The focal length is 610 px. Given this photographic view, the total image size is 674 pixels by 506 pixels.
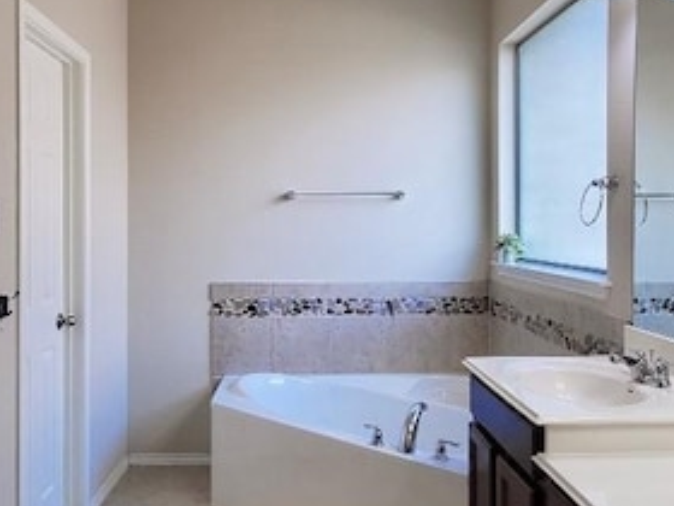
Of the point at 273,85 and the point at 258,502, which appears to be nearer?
the point at 258,502

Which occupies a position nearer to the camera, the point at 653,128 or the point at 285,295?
the point at 653,128

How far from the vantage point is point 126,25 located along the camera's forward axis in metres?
3.32

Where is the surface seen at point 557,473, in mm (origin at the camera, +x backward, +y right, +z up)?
(-1318, 472, -466)

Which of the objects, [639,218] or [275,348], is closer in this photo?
[639,218]

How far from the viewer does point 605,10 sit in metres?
2.31

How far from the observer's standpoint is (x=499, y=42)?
10.5 feet

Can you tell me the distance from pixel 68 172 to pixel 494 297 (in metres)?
2.23

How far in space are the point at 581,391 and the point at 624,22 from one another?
1193mm

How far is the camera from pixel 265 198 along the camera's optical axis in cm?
339

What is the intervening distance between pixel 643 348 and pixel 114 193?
2.53m

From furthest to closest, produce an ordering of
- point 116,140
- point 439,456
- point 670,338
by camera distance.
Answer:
point 116,140 → point 439,456 → point 670,338

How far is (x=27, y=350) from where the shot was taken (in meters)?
2.35

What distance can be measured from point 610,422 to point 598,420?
0.09ft

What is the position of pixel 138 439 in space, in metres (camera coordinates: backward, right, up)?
(-3.42, -1.09, -1.02)

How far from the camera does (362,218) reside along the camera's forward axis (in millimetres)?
3404

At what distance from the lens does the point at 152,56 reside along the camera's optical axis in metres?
3.35

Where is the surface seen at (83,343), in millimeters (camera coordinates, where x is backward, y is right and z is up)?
(-2784, -1137, -398)

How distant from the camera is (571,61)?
2.67m

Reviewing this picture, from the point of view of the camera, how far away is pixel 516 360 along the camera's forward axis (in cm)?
201

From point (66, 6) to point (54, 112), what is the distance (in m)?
0.44

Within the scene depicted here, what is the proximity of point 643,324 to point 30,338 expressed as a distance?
86.3 inches

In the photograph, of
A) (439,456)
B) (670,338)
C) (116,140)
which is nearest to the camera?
(670,338)
